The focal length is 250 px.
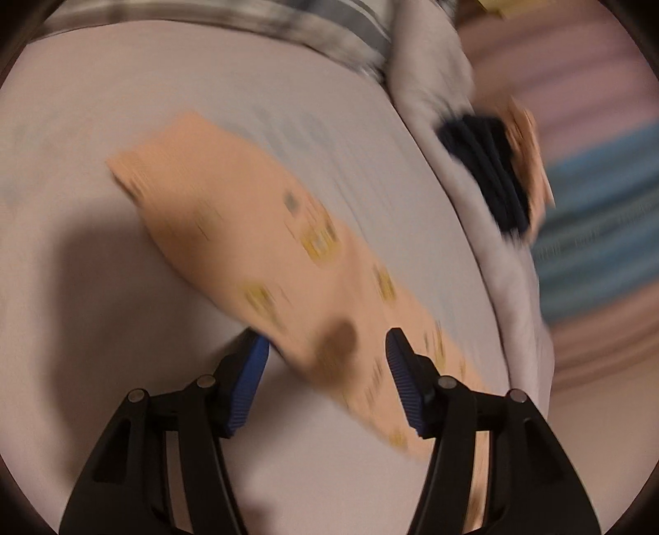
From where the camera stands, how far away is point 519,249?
39.4 centimetres

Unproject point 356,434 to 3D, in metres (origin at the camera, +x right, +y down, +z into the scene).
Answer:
(0.014, 0.099, 0.128)

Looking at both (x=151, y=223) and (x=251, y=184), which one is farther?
(x=251, y=184)

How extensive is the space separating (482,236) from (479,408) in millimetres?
387

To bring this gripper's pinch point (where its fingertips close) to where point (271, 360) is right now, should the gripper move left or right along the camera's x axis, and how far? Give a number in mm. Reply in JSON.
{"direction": "left", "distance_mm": 29}

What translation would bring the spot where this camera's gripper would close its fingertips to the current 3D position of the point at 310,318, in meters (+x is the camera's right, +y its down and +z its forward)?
(-0.011, -0.008, 0.003)

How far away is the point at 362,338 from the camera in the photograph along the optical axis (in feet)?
0.510

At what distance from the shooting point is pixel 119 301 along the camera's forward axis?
0.074 metres

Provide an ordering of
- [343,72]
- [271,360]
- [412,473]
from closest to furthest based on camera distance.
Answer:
[271,360] → [412,473] → [343,72]

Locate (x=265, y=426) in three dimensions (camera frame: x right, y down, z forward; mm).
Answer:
(-31, 73, 98)

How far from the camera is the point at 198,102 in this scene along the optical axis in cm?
11.9

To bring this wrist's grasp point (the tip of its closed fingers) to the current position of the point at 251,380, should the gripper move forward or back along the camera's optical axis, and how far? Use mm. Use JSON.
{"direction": "back", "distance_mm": 43}

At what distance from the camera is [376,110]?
30.1 cm

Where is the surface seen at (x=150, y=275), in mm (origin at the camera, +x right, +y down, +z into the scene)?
(-76, 3, 86)

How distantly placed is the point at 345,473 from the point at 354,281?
0.123 m

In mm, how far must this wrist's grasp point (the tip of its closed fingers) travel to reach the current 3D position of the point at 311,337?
11

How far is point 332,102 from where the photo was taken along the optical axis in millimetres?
228

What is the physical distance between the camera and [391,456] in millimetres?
140

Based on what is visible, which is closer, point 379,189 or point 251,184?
point 251,184

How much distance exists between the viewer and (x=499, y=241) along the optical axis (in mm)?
366

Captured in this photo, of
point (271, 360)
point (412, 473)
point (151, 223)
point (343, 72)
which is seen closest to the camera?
point (151, 223)

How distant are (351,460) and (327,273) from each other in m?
0.117

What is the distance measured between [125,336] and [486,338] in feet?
1.368

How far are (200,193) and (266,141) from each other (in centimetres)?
6.5

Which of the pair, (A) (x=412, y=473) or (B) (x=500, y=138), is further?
(B) (x=500, y=138)

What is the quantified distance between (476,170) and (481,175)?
0.036 feet

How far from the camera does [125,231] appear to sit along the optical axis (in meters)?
0.081
